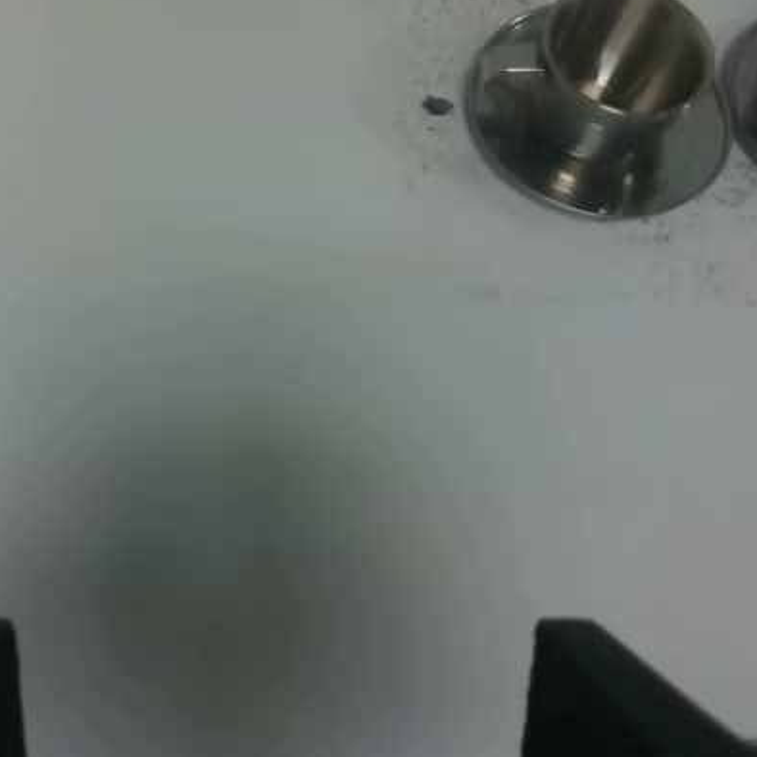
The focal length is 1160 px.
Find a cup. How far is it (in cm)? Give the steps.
Position in the image: (625, 56)
Edges: (542, 70), (713, 70)
Size in pixels = 713 - 542 = 171 px
True size ~ 5.7 cm
Distance from the camera = focal length * true size / size in pixels = 1160 * 5.7 / 171 = 38.7 cm
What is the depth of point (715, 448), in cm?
36.7
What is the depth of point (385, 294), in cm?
38.6
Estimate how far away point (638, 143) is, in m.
0.40
